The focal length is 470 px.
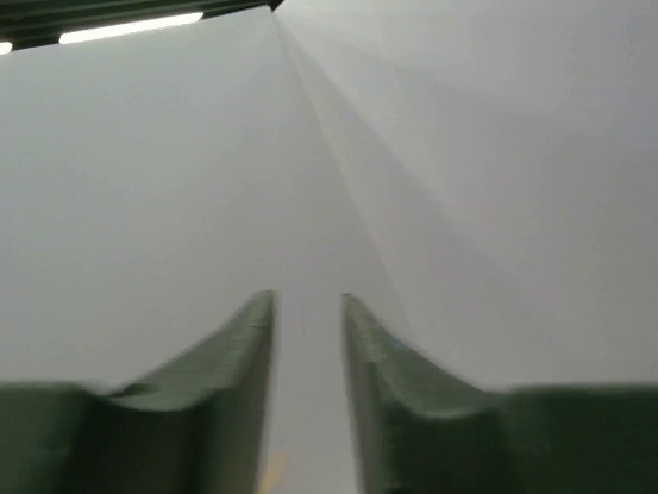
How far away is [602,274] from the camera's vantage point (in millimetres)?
703

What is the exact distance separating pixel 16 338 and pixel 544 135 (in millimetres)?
767

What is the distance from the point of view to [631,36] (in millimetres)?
548

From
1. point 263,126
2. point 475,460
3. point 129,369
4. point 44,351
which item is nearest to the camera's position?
point 475,460

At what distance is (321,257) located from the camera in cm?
93.5

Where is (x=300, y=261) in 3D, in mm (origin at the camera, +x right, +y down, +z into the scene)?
(-56, 28, 901)

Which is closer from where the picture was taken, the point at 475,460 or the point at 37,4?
the point at 475,460

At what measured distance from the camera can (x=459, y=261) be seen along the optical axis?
881 millimetres

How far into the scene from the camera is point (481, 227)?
0.817m

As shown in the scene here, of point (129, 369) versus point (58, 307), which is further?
point (129, 369)

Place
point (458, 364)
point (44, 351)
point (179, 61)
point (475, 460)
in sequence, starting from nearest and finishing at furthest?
point (475, 460), point (44, 351), point (179, 61), point (458, 364)

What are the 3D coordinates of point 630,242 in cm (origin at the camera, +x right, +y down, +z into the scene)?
(41.7, -0.7, 65.5)

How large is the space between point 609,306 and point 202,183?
2.229ft

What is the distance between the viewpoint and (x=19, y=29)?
286.2 cm

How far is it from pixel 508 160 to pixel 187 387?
734mm

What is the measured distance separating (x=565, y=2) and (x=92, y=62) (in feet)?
2.236

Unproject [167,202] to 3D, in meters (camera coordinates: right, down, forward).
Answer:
(-0.265, -0.072, 0.755)

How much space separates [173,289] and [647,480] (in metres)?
0.755

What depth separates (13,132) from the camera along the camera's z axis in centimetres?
63.5

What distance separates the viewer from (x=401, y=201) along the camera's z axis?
0.918 meters

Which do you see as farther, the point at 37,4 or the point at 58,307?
the point at 37,4

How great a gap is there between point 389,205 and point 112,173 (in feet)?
1.690

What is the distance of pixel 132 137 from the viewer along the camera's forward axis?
73.9 centimetres
